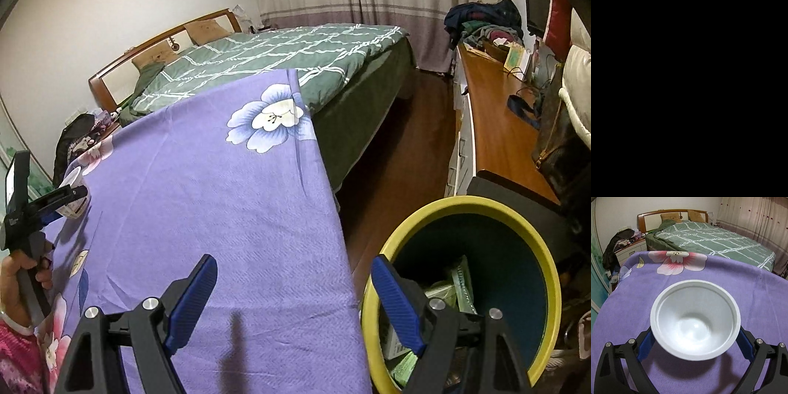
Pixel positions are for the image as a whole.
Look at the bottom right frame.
The photo places the purple-clothed counter located at (763, 294) at a depth of 18 centimetres.
The estimated distance from the purple-clothed counter located at (763, 294) to the point at (735, 310) is 16 centimetres.
Seen from the camera, the point at (654, 364) lies at a depth of 9 centimetres.
Measured from the camera, the point at (635, 237) is 122 centimetres away.
Of the point at (735, 310) and the point at (763, 254), the more remote from the camera is the point at (763, 254).
The actual distance between the white bowl located at (695, 318) and the point at (763, 254) is close to 134 centimetres.
Out of the white bowl located at (695, 318) and the point at (731, 250), the one further from the camera is the point at (731, 250).
Comparing the point at (767, 252) with the point at (733, 351), the object at greater depth is the point at (767, 252).
